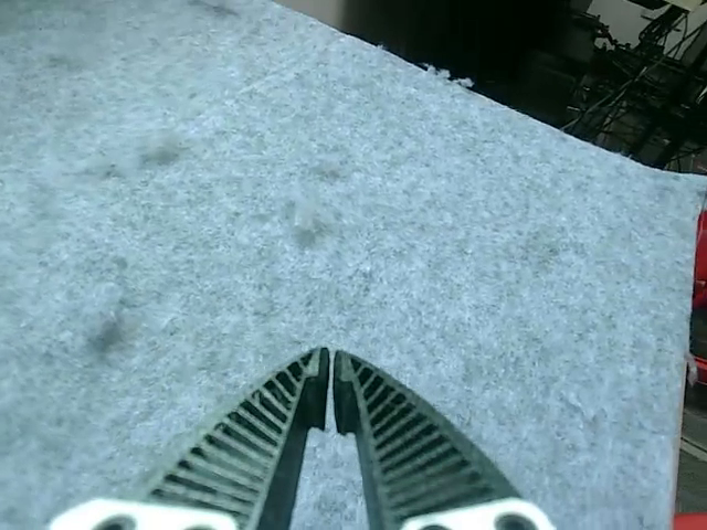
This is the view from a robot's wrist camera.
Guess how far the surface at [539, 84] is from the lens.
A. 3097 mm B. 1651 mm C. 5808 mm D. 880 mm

B. 1651 mm

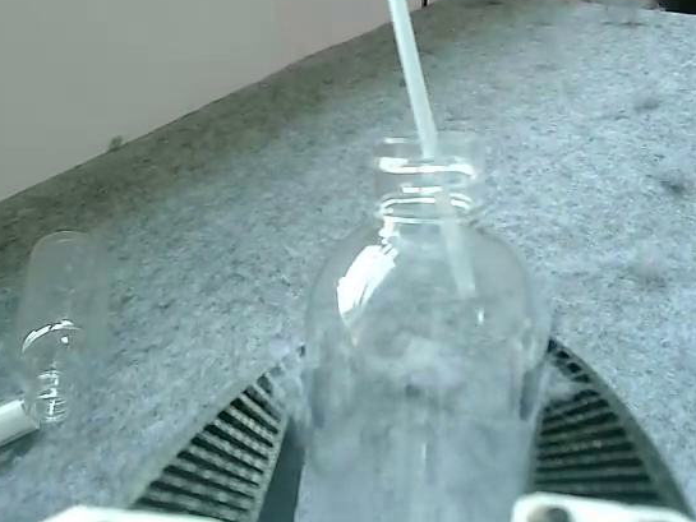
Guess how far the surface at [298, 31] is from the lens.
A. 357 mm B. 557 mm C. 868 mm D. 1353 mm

B. 557 mm

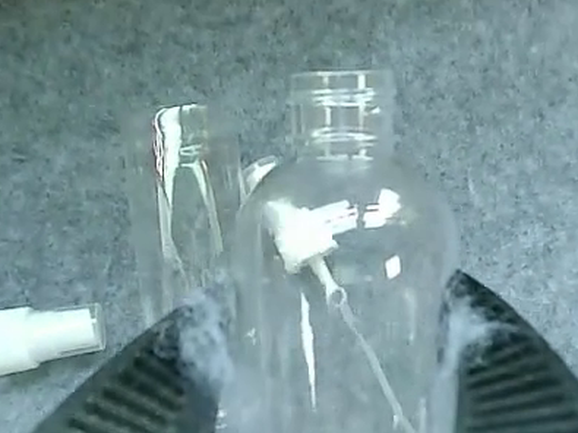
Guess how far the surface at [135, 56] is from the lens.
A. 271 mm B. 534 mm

A. 271 mm

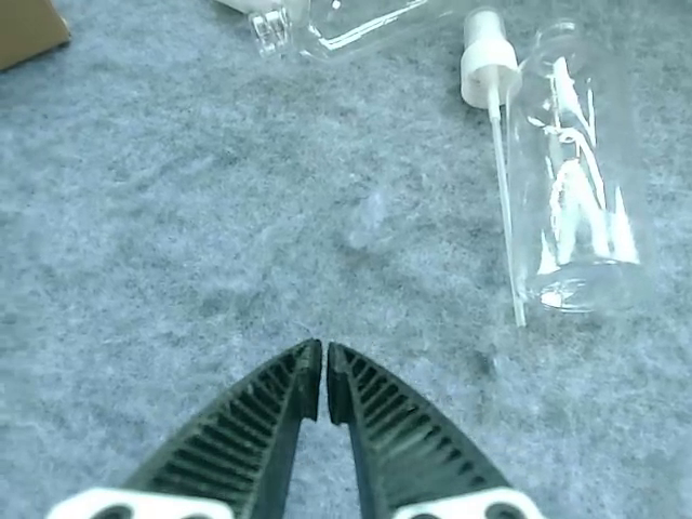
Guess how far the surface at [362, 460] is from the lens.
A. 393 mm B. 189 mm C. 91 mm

C. 91 mm

